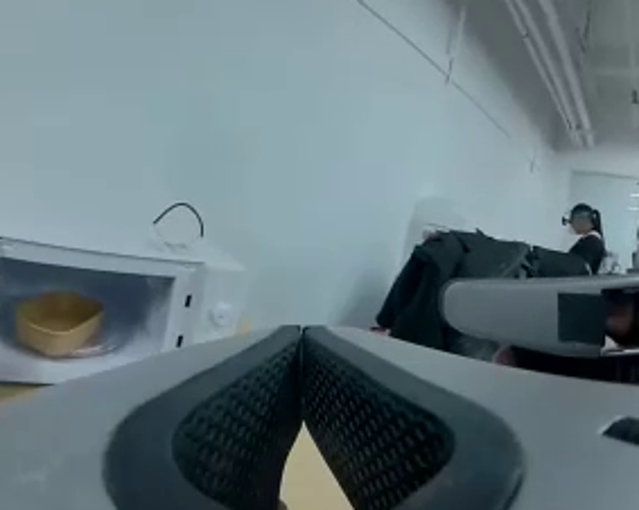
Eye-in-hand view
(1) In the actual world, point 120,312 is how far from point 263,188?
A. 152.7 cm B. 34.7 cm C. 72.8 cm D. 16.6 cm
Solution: C
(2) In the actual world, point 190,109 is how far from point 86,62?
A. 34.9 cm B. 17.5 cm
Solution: A
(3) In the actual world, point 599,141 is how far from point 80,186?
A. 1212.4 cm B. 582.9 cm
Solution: B
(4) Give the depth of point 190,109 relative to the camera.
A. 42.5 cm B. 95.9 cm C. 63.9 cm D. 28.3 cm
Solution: B
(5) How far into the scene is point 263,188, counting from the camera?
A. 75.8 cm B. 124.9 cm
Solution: B
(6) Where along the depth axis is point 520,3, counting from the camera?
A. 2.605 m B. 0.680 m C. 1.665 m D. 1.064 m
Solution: C
